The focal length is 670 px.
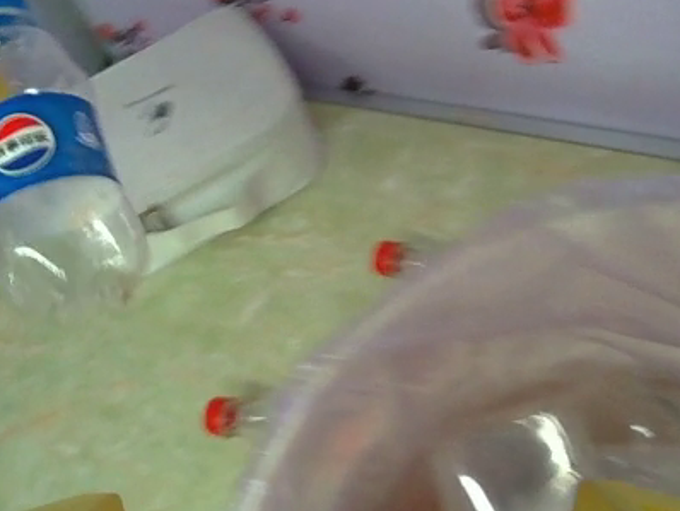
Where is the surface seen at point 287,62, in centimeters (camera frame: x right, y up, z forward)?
(-6.0, 22.3, 77.1)

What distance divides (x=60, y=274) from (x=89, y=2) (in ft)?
2.323

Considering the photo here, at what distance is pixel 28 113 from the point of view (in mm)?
272

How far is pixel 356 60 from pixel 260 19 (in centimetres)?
11.8

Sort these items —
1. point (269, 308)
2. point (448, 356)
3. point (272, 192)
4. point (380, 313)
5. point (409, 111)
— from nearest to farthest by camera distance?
point (380, 313)
point (448, 356)
point (269, 308)
point (272, 192)
point (409, 111)

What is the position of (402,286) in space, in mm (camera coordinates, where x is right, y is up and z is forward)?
(21, -10, 225)

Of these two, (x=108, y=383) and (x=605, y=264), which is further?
(x=108, y=383)

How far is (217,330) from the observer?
1.976 feet

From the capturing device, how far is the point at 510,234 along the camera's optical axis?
22.2cm

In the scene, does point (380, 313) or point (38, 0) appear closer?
point (380, 313)

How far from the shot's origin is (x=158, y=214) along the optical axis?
0.598 metres

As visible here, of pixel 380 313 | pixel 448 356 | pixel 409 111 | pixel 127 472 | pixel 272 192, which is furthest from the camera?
pixel 409 111

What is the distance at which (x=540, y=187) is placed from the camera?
1.950 ft

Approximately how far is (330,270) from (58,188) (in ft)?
1.166

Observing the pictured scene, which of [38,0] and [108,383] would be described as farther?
[38,0]

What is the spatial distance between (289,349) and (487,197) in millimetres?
224

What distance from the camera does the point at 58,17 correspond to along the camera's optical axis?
858 millimetres

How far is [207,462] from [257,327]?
0.123 metres

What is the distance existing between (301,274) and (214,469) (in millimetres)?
186

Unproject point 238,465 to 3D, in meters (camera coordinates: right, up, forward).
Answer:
(-0.081, -0.166, 0.524)

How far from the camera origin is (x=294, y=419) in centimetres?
20.6

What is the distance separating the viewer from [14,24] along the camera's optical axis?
0.970 ft

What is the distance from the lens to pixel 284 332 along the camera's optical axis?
0.582 m
